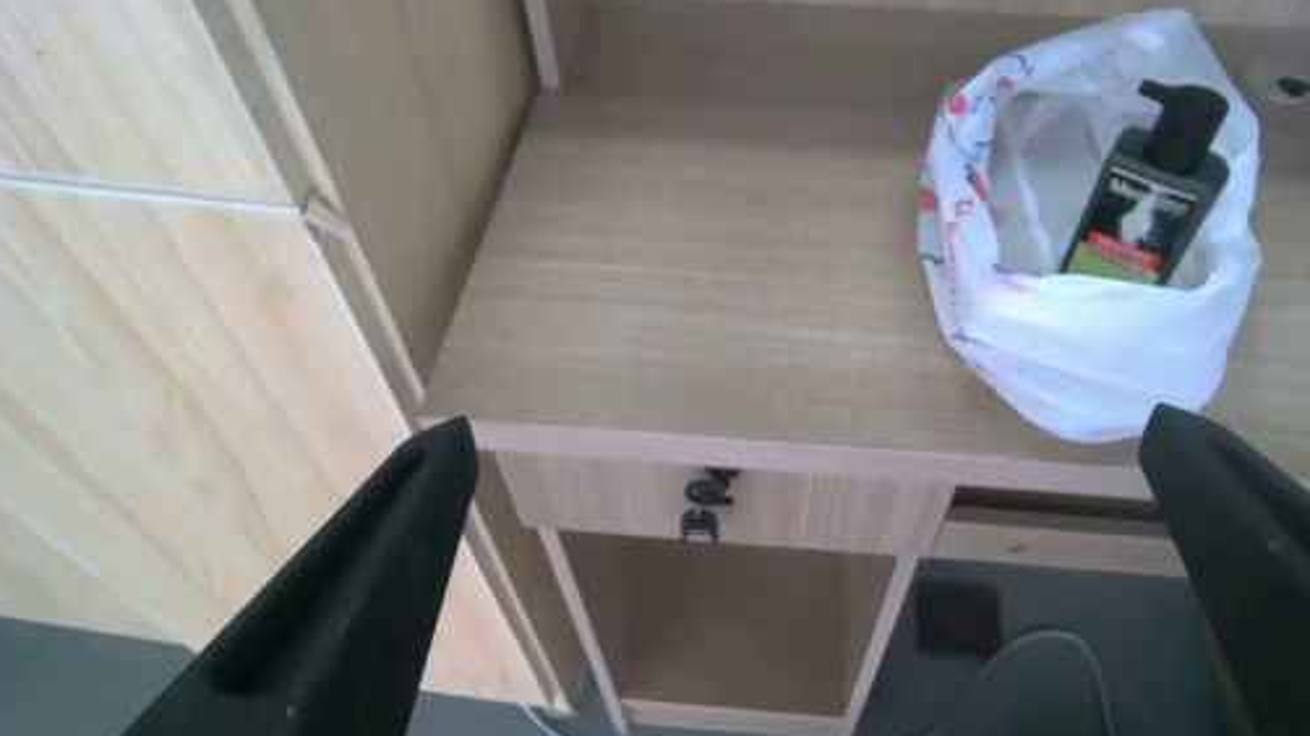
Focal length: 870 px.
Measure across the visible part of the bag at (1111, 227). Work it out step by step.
Actual size ≈ 20.0 cm
Edge pixels: (919, 227), (1248, 227)
Size in pixels = 1248 - 919 = 329 px
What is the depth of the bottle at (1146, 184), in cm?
46.9
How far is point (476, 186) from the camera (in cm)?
60.2
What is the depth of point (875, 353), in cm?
52.0
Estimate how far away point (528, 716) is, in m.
1.119
